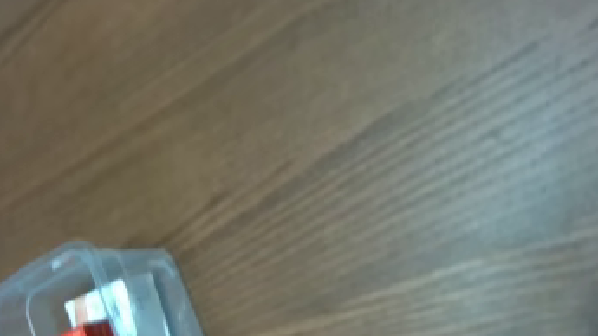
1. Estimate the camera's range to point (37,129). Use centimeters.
about 58.3 centimeters
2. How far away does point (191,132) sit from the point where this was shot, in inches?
about 19.5 inches
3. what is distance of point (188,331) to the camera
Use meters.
about 0.474 meters
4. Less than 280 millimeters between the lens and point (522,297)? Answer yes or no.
no
